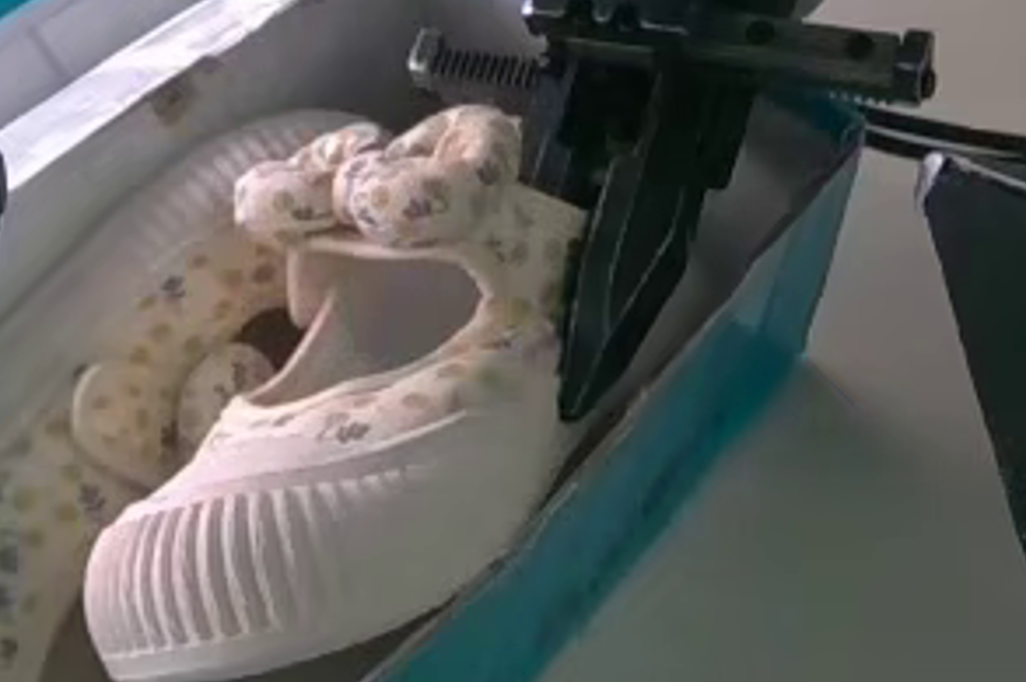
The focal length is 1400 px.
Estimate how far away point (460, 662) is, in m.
0.240
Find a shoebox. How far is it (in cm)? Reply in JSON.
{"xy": [635, 484], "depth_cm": 26.9}
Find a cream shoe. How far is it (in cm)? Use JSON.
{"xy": [355, 449], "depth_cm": 23.5}
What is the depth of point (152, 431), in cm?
28.3
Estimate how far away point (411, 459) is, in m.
0.234
